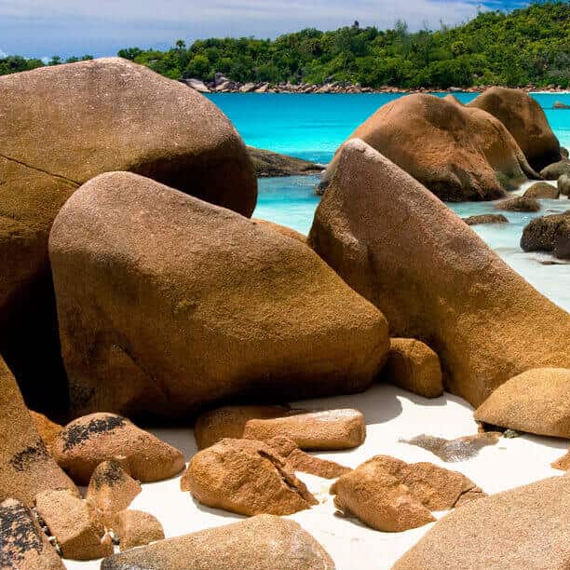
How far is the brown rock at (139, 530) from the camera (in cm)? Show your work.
Endpoints: (115, 535), (161, 523)
True span: about 15.7 cm
Span in pixels = sqrt((161 - 115)^2 + (535 - 523)^2) = 48 px
Focal length: about 960 px
Depth = focal length * true span / span in pixels = 960 * 15.7 / 48 = 314.0 cm
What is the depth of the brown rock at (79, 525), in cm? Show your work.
Endpoints: (54, 490), (95, 559)
True span: about 26.3 cm
Span in pixels = sqrt((95 - 54)^2 + (559 - 490)^2) = 80 px
Depth = focal length * true span / span in pixels = 960 * 26.3 / 80 = 315.6 cm
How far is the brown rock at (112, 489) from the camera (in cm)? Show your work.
Endpoints: (124, 465), (91, 507)
True span: about 19.7 cm
Span in pixels = sqrt((124 - 91)^2 + (507 - 465)^2) = 53 px
Depth = focal length * true span / span in pixels = 960 * 19.7 / 53 = 356.8 cm
